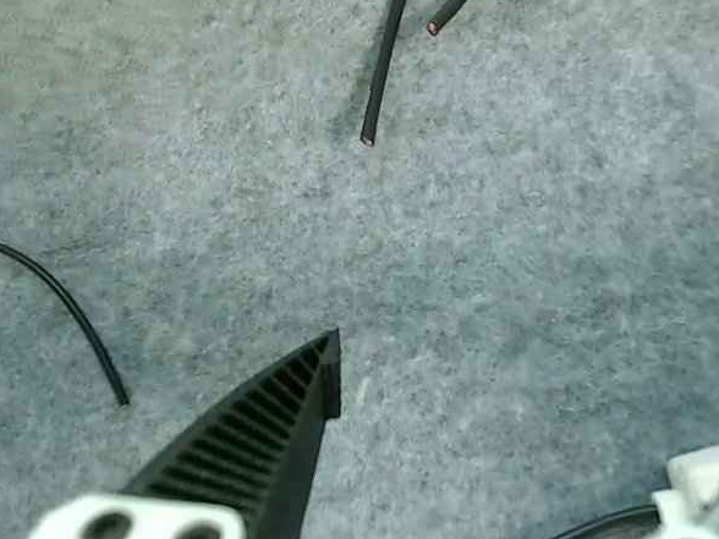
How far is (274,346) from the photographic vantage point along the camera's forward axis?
190 millimetres

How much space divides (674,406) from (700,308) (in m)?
0.032

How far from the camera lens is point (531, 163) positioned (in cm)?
18.7

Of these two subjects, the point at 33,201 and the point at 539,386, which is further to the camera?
the point at 33,201

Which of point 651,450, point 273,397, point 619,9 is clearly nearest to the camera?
point 273,397

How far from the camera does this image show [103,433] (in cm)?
19.5

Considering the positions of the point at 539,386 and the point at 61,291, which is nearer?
the point at 539,386

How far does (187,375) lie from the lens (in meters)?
0.193

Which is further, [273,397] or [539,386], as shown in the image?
[539,386]

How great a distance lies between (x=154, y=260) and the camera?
0.202m

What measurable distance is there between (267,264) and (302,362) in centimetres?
8.3

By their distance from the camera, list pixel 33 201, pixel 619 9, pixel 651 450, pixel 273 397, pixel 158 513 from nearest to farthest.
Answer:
pixel 158 513 → pixel 273 397 → pixel 651 450 → pixel 619 9 → pixel 33 201

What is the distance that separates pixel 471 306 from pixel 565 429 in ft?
0.157

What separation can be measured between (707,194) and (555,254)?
0.168ft

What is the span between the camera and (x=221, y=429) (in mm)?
96

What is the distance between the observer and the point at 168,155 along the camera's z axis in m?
0.208

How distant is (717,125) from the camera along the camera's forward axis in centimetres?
18.0

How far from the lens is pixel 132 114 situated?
214 millimetres

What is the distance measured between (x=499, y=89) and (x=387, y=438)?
12.5cm

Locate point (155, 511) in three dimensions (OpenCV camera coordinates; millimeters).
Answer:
(-27, 32, 75)

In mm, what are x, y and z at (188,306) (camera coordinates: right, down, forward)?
(-61, 13, 197)

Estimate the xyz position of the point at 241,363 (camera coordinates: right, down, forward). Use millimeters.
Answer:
(-41, 32, 191)

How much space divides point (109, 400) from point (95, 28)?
146mm
